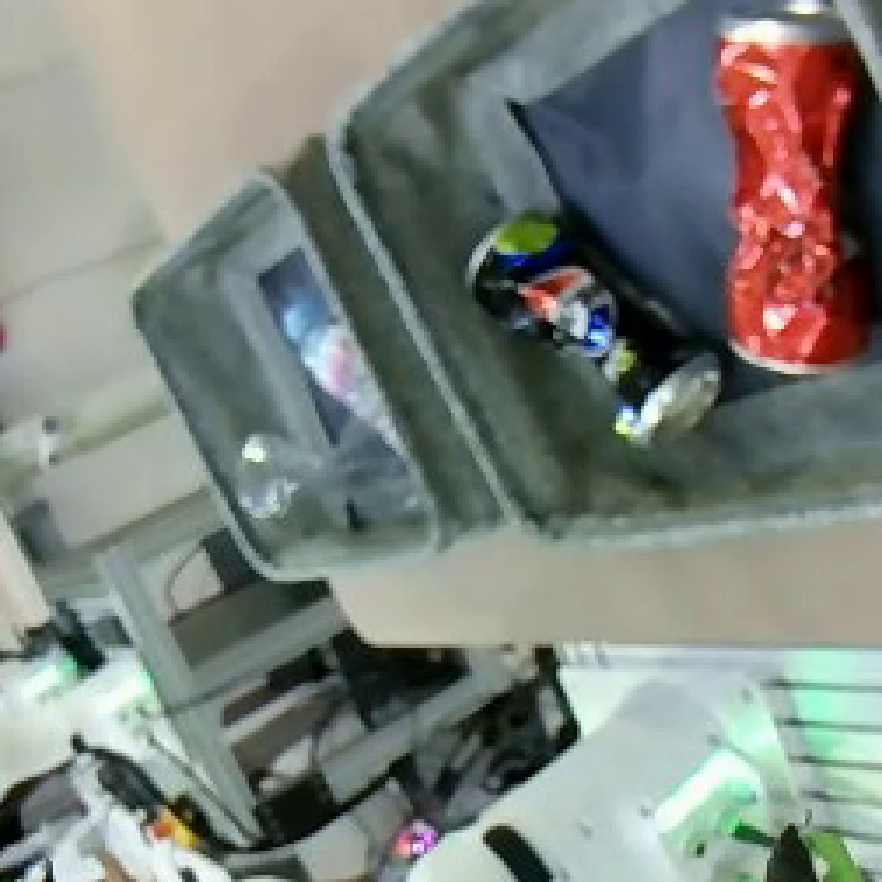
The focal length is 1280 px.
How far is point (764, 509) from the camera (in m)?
0.452
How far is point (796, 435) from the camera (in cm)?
51.2
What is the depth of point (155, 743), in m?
2.266
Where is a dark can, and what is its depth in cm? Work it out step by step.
Pixel: (544, 281)
Opposite edges: (492, 236), (696, 422)
Span in pixels = √((696 - 492)² + (422 - 236)²) = 276 px
Physical span ≈ 11.9 cm
Distance = focal length × physical span / span in pixels = 1280 × 11.9 / 276 = 55.2 cm
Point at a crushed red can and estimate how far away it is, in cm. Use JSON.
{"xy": [799, 313], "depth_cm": 42.5}
